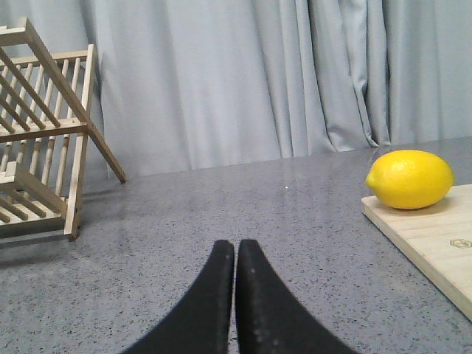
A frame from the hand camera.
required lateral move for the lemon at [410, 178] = Right
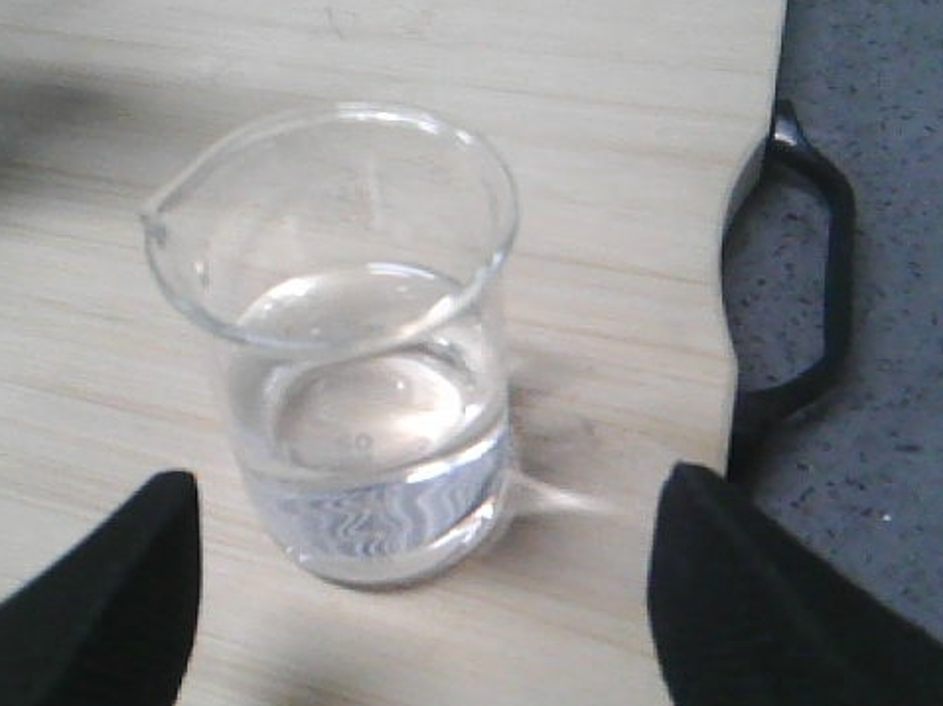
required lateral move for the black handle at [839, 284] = Right
